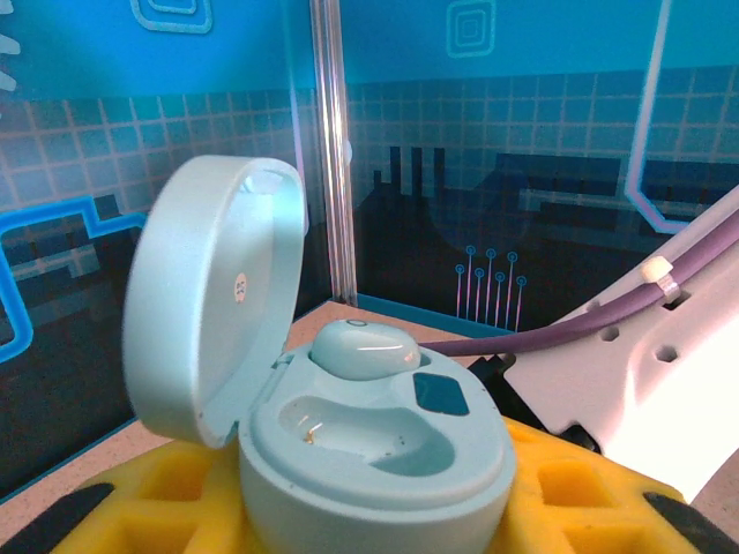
Looking through the camera, the charging case located at (381, 446) is about six centimetres away.
The distance from the camera to the point at (251, 97) is sixty-nine centimetres.
Between the point at (122, 424) and the point at (498, 298), the one that lies farther from the camera is the point at (498, 298).
The actual distance between the point at (394, 279) and the point at (172, 58) is close to fifty-three centimetres.
From the lens, the point at (150, 436) is about fifty-seven centimetres away.
In camera coordinates, the point at (394, 279) has a depth of eighty-nine centimetres.
The point at (172, 58) has a depth from the camera of fifty-eight centimetres.
